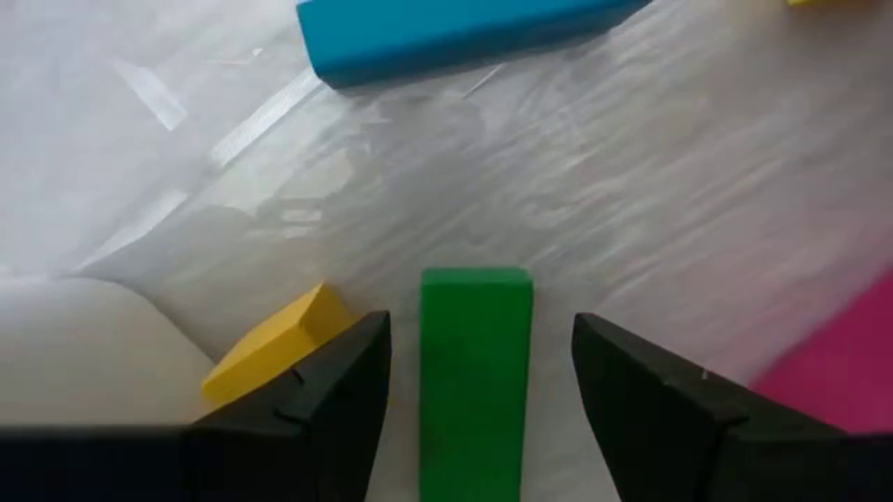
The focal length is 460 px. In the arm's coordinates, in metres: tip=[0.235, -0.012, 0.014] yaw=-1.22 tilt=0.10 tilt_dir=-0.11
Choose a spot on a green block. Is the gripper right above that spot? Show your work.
Green block: pixel (475, 350)
Where the gripper would land: (484, 320)
Error right in the image ≈ -0.003 m
Error up in the image ≈ -0.008 m
Image right, in the arm's axes = (cos(yaw), sin(yaw)) = (cos(-1.22), sin(-1.22)) = (0.344, -0.939)
Image up, in the arm's axes = (-sin(yaw), cos(yaw)) = (0.939, 0.344)
Move = error right * image right + error up * image up = -0.003 * (0.344, -0.939) + (-0.008) * (0.939, 0.344) = (-0.009, 0.000) m
New position = tip + move = (0.235, -0.012) + (-0.009, 0.000) = (0.226, -0.012) m
Length of the move = sqrt((-0.009)^2 + 0.000^2) = 0.009 m
Lined up (within 0.02 m)? 0.009 < 0.02, so yes
